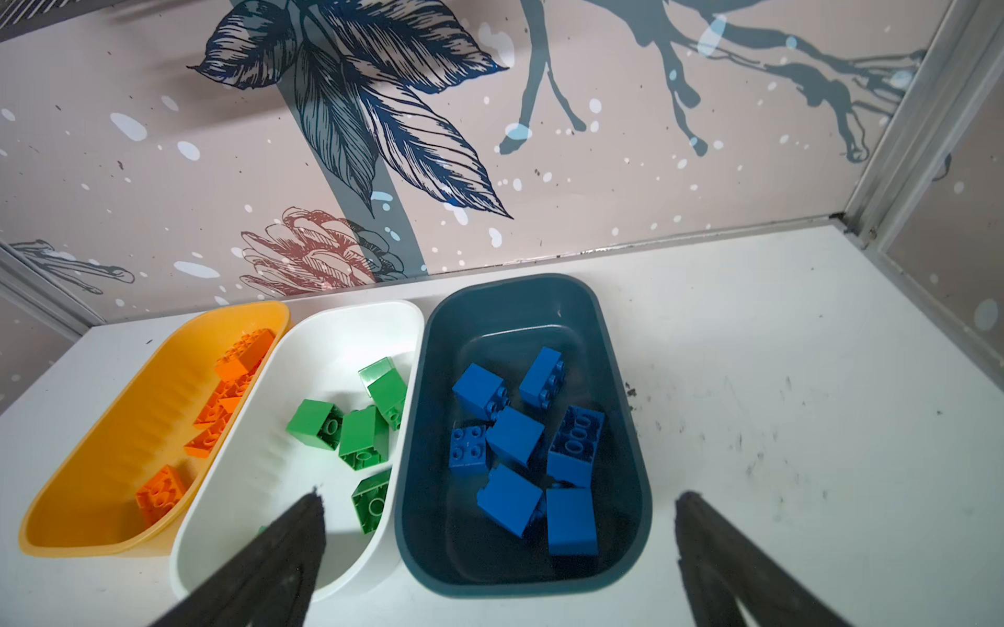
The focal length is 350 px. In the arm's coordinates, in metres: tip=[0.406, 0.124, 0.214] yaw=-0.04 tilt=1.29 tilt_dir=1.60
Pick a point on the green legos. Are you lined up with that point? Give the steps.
Green legos: pixel (364, 437)
Where the gripper would land if it went straight down: (550, 603)
Gap right in the image ≈ -0.153 m
Gap up in the image ≈ 0.118 m
Image right, in the arm's axes = (cos(yaw), sin(yaw)) = (cos(-0.04), sin(-0.04)) = (0.999, -0.040)
Image up, in the arm's axes = (-sin(yaw), cos(yaw)) = (0.040, 0.999)
Move = gap right · image right + gap up · image up = -0.153 · (0.999, -0.040) + 0.118 · (0.040, 0.999) = (-0.148, 0.124) m
New position = tip + move = (0.406, 0.124) + (-0.148, 0.124) = (0.258, 0.248) m
Distance to move = √((-0.148)² + 0.124²) = 0.193 m
Lined up (within 0.02 m)? 0.193 ≥ 0.02, so no
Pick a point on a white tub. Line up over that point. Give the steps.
White tub: pixel (260, 476)
Where the gripper would land if it went straight down: (550, 603)
Gap right in the image ≈ -0.254 m
Gap up in the image ≈ 0.099 m
Image right, in the arm's axes = (cos(yaw), sin(yaw)) = (cos(-0.04), sin(-0.04)) = (0.999, -0.040)
Image up, in the arm's axes = (-sin(yaw), cos(yaw)) = (0.040, 0.999)
Move = gap right · image right + gap up · image up = -0.254 · (0.999, -0.040) + 0.099 · (0.040, 0.999) = (-0.250, 0.109) m
New position = tip + move = (0.406, 0.124) + (-0.250, 0.109) = (0.156, 0.233) m
Distance to move = √((-0.250)² + 0.109²) = 0.273 m
Lined up already (within 0.02 m)? 0.273 ≥ 0.02, so no
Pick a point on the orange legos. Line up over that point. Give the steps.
Orange legos: pixel (244, 353)
Where the gripper would land if it went straight down: (550, 603)
Gap right in the image ≈ -0.321 m
Gap up in the image ≈ 0.221 m
Image right, in the arm's axes = (cos(yaw), sin(yaw)) = (cos(-0.04), sin(-0.04)) = (0.999, -0.040)
Image up, in the arm's axes = (-sin(yaw), cos(yaw)) = (0.040, 0.999)
Move = gap right · image right + gap up · image up = -0.321 · (0.999, -0.040) + 0.221 · (0.040, 0.999) = (-0.312, 0.234) m
New position = tip + move = (0.406, 0.124) + (-0.312, 0.234) = (0.094, 0.358) m
Distance to move = √((-0.312)² + 0.234²) = 0.390 m
Lined up already (within 0.02 m)? 0.390 ≥ 0.02, so no
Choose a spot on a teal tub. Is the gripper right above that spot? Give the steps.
Teal tub: pixel (505, 314)
Where the gripper would land if it went straight down: (550, 603)
Gap right in the image ≈ -0.026 m
Gap up in the image ≈ 0.238 m
Image right, in the arm's axes = (cos(yaw), sin(yaw)) = (cos(-0.04), sin(-0.04)) = (0.999, -0.040)
Image up, in the arm's axes = (-sin(yaw), cos(yaw)) = (0.040, 0.999)
Move = gap right · image right + gap up · image up = -0.026 · (0.999, -0.040) + 0.238 · (0.040, 0.999) = (-0.016, 0.239) m
New position = tip + move = (0.406, 0.124) + (-0.016, 0.239) = (0.390, 0.363) m
Distance to move = √((-0.016)² + 0.239²) = 0.240 m
Lined up (within 0.02 m)? 0.240 ≥ 0.02, so no
